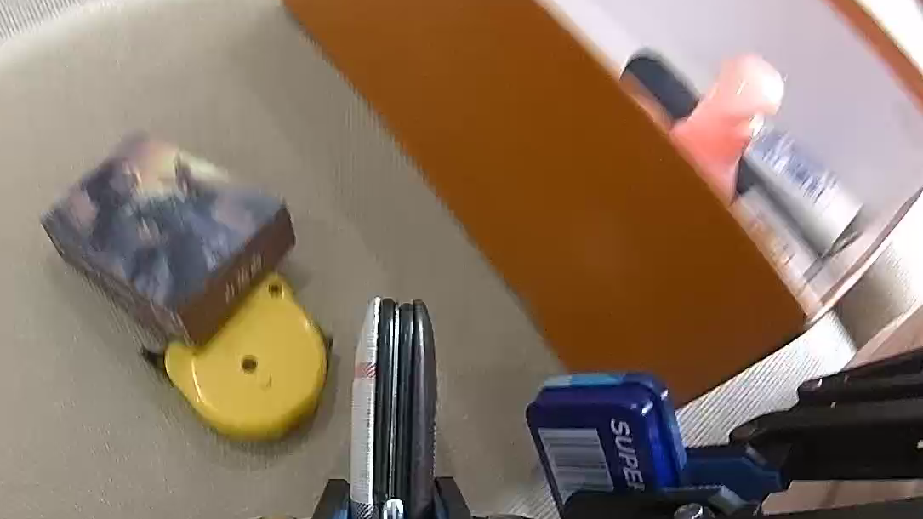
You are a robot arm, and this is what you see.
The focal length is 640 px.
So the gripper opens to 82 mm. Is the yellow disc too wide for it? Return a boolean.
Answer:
False
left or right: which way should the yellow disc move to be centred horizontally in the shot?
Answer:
Right.
